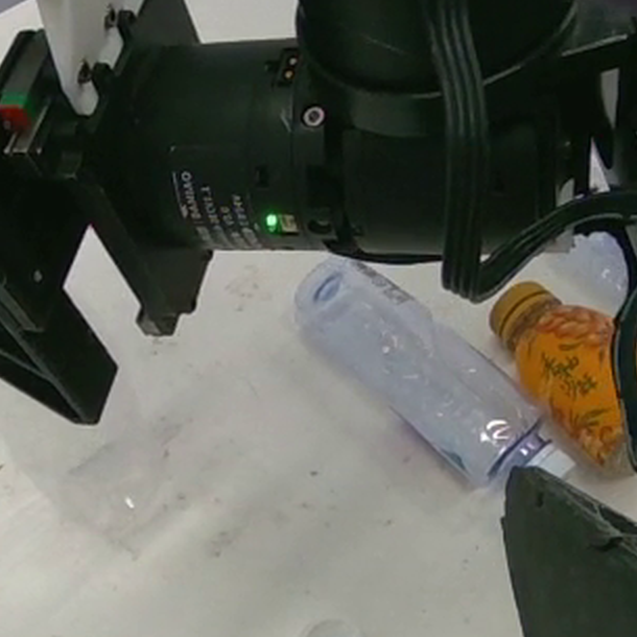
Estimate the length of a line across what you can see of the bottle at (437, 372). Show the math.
Physical size ~ 5.4 cm
Endpoints: (401, 415), (464, 342)
Size in pixels = sqrt((464 - 401)**2 + (415 - 342)**2) = 96 px
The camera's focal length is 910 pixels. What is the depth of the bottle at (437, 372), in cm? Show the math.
Distance from the camera = focal length * physical size / size in pixels = 910 * 5.4 / 96 = 51.2 cm
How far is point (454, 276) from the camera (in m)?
0.218
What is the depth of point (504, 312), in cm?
53.1
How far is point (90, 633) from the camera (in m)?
0.472
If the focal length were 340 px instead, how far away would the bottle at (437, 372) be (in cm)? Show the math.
Distance from the camera = focal length * physical size / size in pixels = 340 * 5.4 / 96 = 19.1 cm
